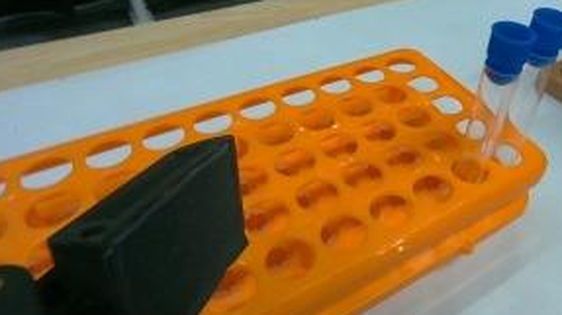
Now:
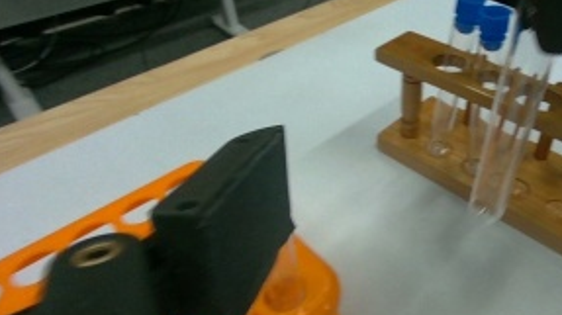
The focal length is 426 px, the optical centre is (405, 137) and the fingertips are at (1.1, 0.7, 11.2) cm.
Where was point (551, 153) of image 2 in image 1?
out of view
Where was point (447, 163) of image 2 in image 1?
out of view
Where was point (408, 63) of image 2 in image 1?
out of view
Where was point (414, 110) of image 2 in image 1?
out of view
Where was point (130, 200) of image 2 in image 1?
[358, 66]
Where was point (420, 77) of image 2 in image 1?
out of view
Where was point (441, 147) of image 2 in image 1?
out of view
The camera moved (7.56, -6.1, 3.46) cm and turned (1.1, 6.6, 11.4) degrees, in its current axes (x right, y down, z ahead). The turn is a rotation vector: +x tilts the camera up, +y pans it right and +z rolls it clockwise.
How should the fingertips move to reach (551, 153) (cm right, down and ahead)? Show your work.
Same point in image 1: out of view, so can't triangulate
Estimated depth: about 29.8 cm
Right of the camera = (x - centre x) * depth / focal length = (551 - 405) * 29.8 / 426 = 10.2 cm
Down from the camera = (y - centre y) * depth / focal length = (153 - 137) * 29.8 / 426 = 1.1 cm
From the fingertips = (right, down, depth) - fingertips = (10.2, 1.1, 29.8) - (1.1, 0.7, 11.2) = (9.1, 0.4, 18.6) cm
Between the fingers? no
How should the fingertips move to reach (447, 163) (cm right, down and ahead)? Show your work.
Same point in image 1: out of view, so can't triangulate
Estimated depth: about 28.9 cm
Right of the camera = (x - centre x) * depth / focal length = (447 - 405) * 28.9 / 426 = 2.8 cm
Down from the camera = (y - centre y) * depth / focal length = (163 - 137) * 28.9 / 426 = 1.8 cm
From the fingertips = (right, down, depth) - fingertips = (2.8, 1.8, 28.9) - (1.1, 0.7, 11.2) = (1.7, 1.1, 17.7) cm
Between the fingers? no
